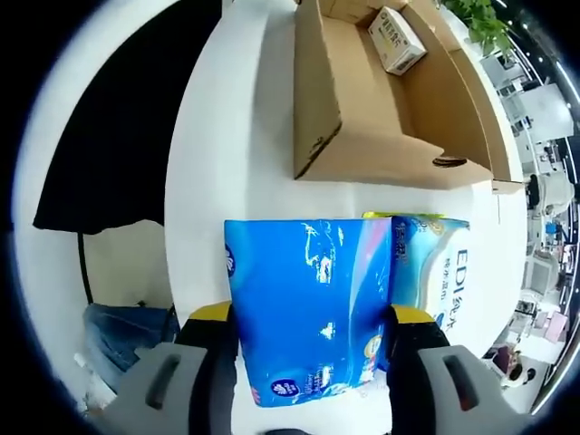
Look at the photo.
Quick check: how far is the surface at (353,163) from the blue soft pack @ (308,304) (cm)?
8.2
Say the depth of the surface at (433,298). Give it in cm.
10.9
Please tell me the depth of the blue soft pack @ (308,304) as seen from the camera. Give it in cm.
9.1
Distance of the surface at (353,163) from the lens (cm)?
10.6
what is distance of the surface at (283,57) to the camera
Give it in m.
0.152
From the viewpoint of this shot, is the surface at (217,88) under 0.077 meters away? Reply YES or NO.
NO
